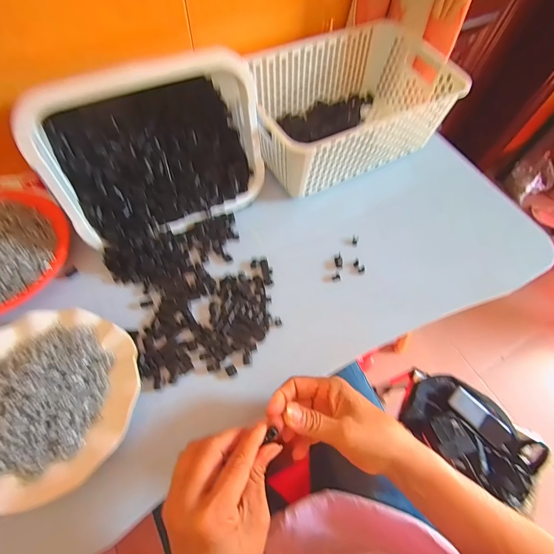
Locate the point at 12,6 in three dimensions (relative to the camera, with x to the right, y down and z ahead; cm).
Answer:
(-38.1, -39.0, 44.9)

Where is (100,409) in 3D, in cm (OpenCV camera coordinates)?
(-18.3, 13.8, 32.4)

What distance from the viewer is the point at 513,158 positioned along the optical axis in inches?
50.91

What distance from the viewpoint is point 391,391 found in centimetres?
94.6

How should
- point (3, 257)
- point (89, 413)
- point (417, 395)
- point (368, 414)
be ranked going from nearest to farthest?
point (368, 414)
point (89, 413)
point (3, 257)
point (417, 395)

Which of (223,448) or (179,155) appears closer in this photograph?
(223,448)

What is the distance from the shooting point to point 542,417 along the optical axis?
1.374 metres

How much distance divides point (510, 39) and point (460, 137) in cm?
35.1

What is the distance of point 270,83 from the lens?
19.72 inches

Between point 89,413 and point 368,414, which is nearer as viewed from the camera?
point 368,414

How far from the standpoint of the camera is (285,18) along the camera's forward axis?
1.577 feet

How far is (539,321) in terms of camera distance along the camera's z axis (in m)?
1.244

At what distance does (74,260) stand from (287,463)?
50.9cm

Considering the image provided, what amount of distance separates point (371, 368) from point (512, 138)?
1076 mm

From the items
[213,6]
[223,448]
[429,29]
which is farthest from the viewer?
[429,29]

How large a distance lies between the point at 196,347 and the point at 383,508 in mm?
293

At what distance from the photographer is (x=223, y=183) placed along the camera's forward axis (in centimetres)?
43.8

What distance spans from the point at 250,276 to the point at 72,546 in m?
0.333

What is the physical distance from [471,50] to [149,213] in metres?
1.149

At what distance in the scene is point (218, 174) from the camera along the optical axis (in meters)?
0.433

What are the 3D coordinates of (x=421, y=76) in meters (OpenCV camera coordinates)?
(0.237, -0.329, 0.513)

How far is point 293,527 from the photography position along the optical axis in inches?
14.56
